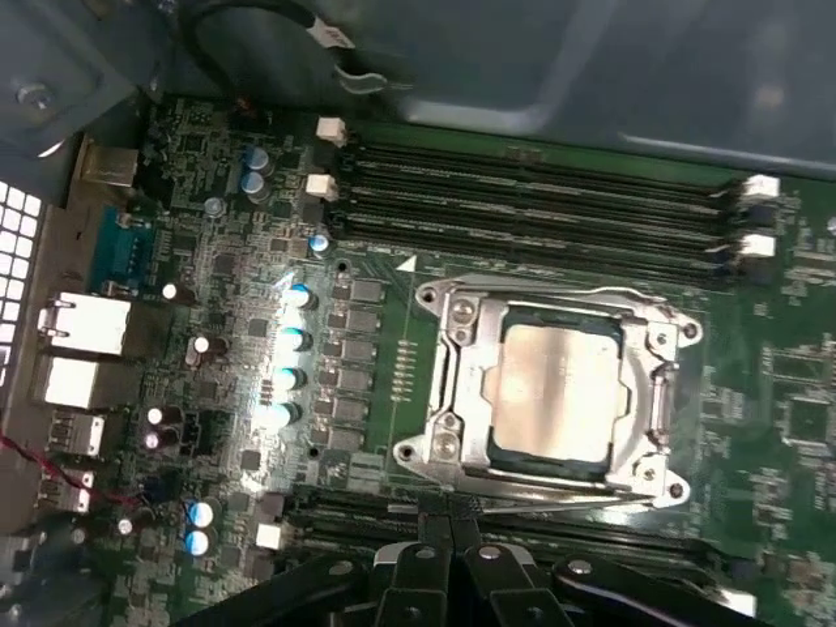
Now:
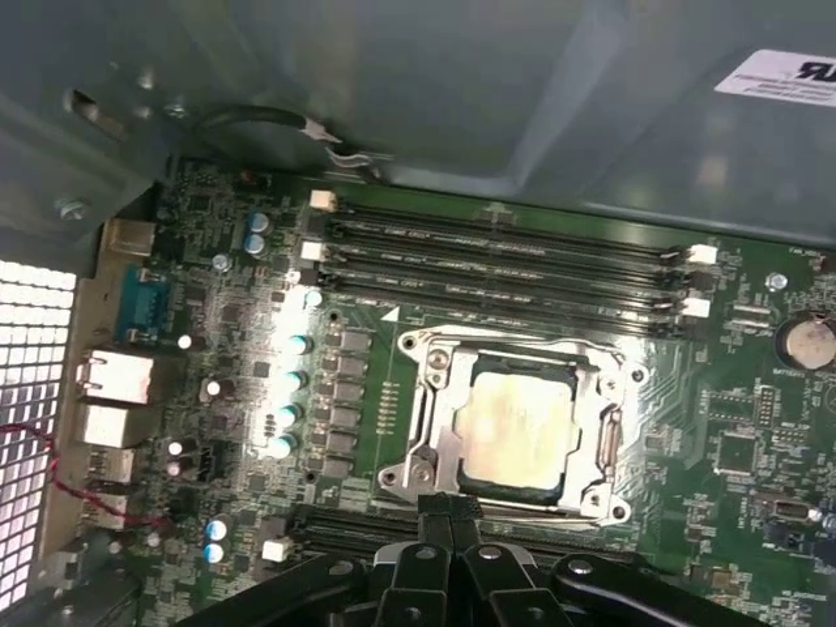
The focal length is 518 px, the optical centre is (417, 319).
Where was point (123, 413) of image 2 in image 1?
[93, 366]
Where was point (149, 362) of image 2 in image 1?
[126, 305]
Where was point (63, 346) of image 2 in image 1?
[22, 282]
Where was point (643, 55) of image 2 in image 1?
out of view
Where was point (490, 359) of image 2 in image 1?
[522, 312]
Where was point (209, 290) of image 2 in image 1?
[200, 239]
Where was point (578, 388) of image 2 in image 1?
[624, 343]
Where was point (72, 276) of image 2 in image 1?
[37, 200]
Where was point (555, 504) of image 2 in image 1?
[603, 481]
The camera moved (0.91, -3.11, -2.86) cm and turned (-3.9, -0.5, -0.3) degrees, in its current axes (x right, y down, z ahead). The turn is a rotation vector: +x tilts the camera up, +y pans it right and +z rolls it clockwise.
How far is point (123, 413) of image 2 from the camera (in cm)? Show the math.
Same point in image 1: (93, 366)
Lens distortion: small
With the camera's turn undone = (93, 366) rotated by (3.9, 0.5, 0.3) degrees = (100, 329)
Shift in y = 329 - 413 = -84 px
Pixels from centre = 329 - 319 = 10 px
Depth = (focal length * move down - pixels from centre * move ahead) / shift = (518 * (-3.11) - 10 * (-2.86)) / (-84) = (-1610.98 - (-28.6)) / (-84) = -1582.38 / (-84) = 18.8 cm
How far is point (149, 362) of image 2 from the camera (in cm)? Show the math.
Same point in image 1: (126, 305)
Lens distortion: small
With the camera's turn undone = (126, 305) rotated by (3.9, 0.5, 0.3) degrees = (131, 268)
Shift in y = 268 - 362 = -94 px
Pixels from centre = 268 - 319 = -51 px
Depth = (focal length * move down - pixels from centre * move ahead) / shift = (518 * (-3.11) - (-51) * (-2.86)) / (-94) = (-1610.98 - 145.86) / (-94) = -1756.84 / (-94) = 18.7 cm
